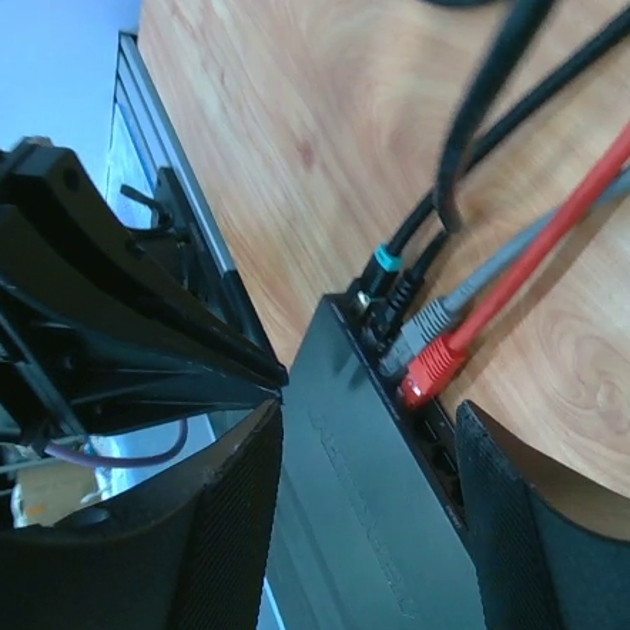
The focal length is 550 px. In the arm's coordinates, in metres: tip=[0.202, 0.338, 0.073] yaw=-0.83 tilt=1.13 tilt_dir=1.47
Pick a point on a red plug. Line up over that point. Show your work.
Red plug: pixel (431, 368)
Spot straight below the gripper: (524, 386)
Gap right in the picture ≈ -0.029 m
Gap up in the picture ≈ 0.004 m
Picture right, in the arm's axes = (cos(yaw), sin(yaw)) = (cos(-0.83), sin(-0.83)) = (0.675, -0.738)
Picture up, in the arm's axes = (-sin(yaw), cos(yaw)) = (0.738, 0.675)
Move = gap right × picture right + gap up × picture up = -0.029 × (0.675, -0.738) + 0.004 × (0.738, 0.675) = (-0.017, 0.024) m
New position = tip + move = (0.202, 0.338) + (-0.017, 0.024) = (0.185, 0.362) m
Length of the move = √((-0.017)² + 0.024²) = 0.029 m
Lined up before moving (within 0.02 m)? 0.029 ≥ 0.02, so no
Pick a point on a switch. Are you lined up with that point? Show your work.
Switch: pixel (367, 570)
Spot straight below the gripper: (524, 386)
Gap right in the picture ≈ -0.061 m
Gap up in the picture ≈ -0.087 m
Picture right, in the arm's axes = (cos(yaw), sin(yaw)) = (cos(-0.83), sin(-0.83)) = (0.675, -0.738)
Picture up, in the arm's axes = (-sin(yaw), cos(yaw)) = (0.738, 0.675)
Move = gap right × picture right + gap up × picture up = -0.061 × (0.675, -0.738) + (-0.087) × (0.738, 0.675) = (-0.105, -0.014) m
New position = tip + move = (0.202, 0.338) + (-0.105, -0.014) = (0.097, 0.324) m
Length of the move = √((-0.105)² + (-0.014)²) = 0.106 m
Lined up (within 0.02 m)? 0.106 ≥ 0.02, so no
